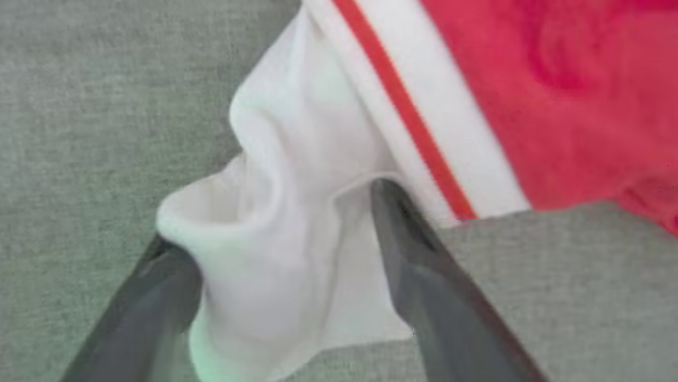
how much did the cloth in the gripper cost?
i can't tell the price from a photo.
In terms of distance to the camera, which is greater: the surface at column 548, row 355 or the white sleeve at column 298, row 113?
the surface at column 548, row 355
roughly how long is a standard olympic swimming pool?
50 metres
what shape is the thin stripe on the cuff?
it's a long, narrow, nearly straight band.
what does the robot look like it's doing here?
it seems to be handling some clothing with its gripper, maybe to fold or move it.
